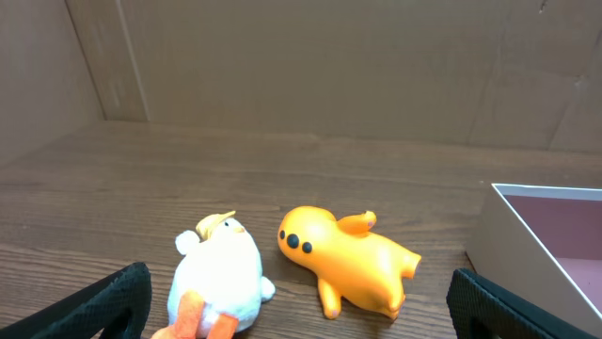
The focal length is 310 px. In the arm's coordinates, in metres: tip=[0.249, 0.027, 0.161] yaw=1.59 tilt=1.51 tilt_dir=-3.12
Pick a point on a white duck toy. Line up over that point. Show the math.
White duck toy: pixel (218, 277)
Spot straight below the gripper: below the image
Error right in the image ~ -0.060 m
Error up in the image ~ 0.093 m
Image right, in the arm's axes = (cos(yaw), sin(yaw)) = (cos(1.59), sin(1.59)) = (-0.019, 1.000)
Image up, in the arm's axes = (-sin(yaw), cos(yaw)) = (-1.000, -0.019)
Move = error right * image right + error up * image up = -0.060 * (-0.019, 1.000) + 0.093 * (-1.000, -0.019) = (-0.092, -0.062) m
New position = tip + move = (0.249, 0.027) + (-0.092, -0.062) = (0.157, -0.035) m
Length of the move = sqrt((-0.092)**2 + (-0.062)**2) = 0.111 m
Lined up already (within 0.02 m)? 0.111 >= 0.02, so no
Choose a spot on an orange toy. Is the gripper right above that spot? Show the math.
Orange toy: pixel (353, 259)
Spot straight below the gripper: below the image
Error right in the image ~ 0.047 m
Error up in the image ~ 0.124 m
Image right, in the arm's axes = (cos(yaw), sin(yaw)) = (cos(1.59), sin(1.59)) = (-0.019, 1.000)
Image up, in the arm's axes = (-sin(yaw), cos(yaw)) = (-1.000, -0.019)
Move = error right * image right + error up * image up = 0.047 * (-0.019, 1.000) + 0.124 * (-1.000, -0.019) = (-0.125, 0.045) m
New position = tip + move = (0.249, 0.027) + (-0.125, 0.045) = (0.124, 0.072) m
Length of the move = sqrt((-0.125)**2 + 0.045**2) = 0.133 m
Lined up (within 0.02 m)? 0.133 >= 0.02, so no
